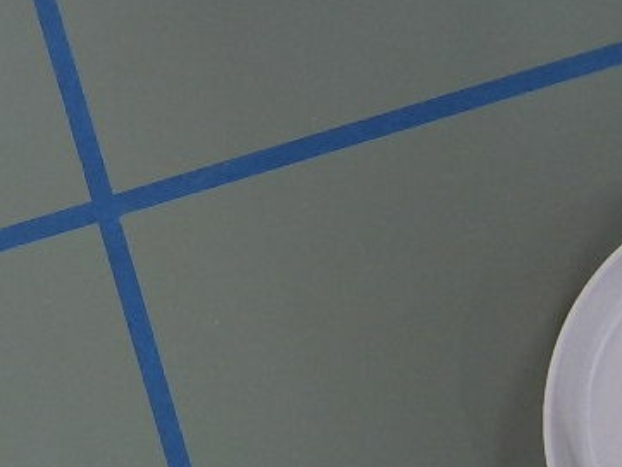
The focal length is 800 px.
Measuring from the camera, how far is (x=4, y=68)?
35.9 centimetres

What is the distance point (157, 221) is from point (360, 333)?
0.344 feet

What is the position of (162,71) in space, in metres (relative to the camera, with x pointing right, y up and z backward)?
(-0.068, 0.074, -0.362)

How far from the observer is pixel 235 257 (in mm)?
361

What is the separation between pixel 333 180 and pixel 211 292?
2.96 inches

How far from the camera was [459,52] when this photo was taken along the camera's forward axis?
0.37 metres

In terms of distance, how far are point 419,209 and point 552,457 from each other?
0.12 metres

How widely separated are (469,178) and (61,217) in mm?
186

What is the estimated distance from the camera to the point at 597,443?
357mm

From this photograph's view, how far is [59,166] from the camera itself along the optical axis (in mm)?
358

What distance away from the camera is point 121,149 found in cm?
36.0

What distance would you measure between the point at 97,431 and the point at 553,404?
0.650ft

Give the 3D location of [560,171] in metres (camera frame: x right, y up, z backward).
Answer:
(0.113, 0.028, -0.369)

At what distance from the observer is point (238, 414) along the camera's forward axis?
14.08 inches

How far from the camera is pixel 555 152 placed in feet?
1.21

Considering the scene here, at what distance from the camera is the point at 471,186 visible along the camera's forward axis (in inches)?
14.43

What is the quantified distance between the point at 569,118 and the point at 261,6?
0.491 ft

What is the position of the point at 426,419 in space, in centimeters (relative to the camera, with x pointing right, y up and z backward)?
(5.2, -8.3, -36.1)
